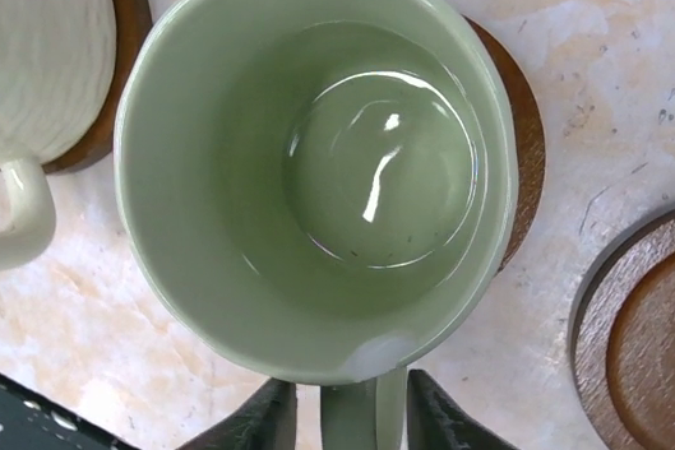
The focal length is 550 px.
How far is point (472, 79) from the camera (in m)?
0.103
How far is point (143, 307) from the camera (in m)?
0.241
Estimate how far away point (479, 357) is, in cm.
21.4
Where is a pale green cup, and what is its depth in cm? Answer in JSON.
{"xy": [315, 144], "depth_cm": 18.1}
